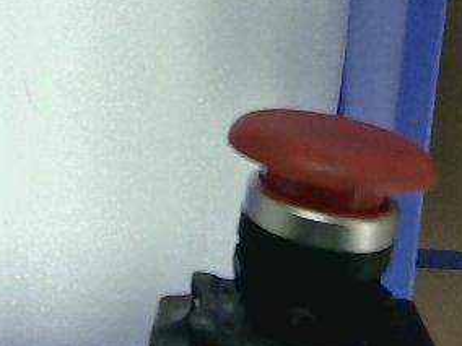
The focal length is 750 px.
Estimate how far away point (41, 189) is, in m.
0.343
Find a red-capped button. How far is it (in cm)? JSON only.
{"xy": [329, 164], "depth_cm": 15.0}
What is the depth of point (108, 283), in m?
0.346
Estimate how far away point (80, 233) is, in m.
0.344
